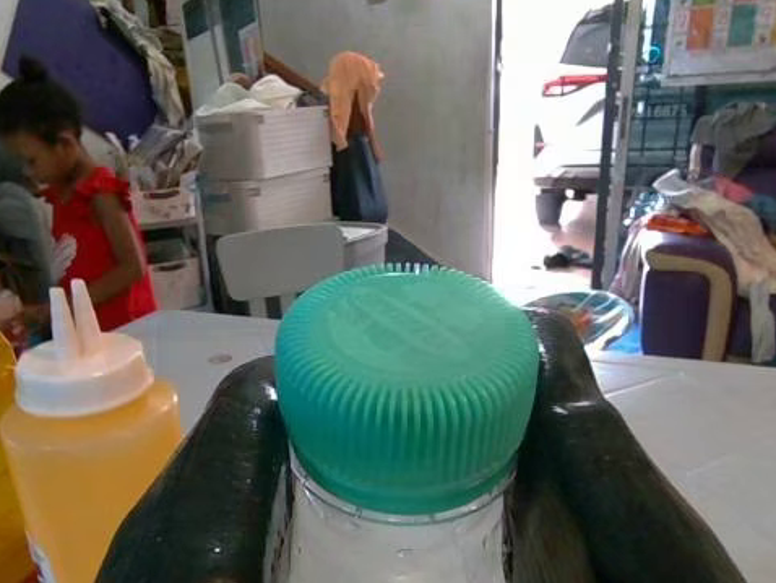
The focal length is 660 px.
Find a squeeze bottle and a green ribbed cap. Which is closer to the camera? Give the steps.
Squeeze bottle: pixel (93, 423), depth ~ 18.4 cm
Green ribbed cap: pixel (406, 366), depth ~ 6.7 cm
Depths: 6.7 < 18.4
Answer: green ribbed cap
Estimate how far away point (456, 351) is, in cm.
6.9
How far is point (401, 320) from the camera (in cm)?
7.3
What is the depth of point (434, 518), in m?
0.07
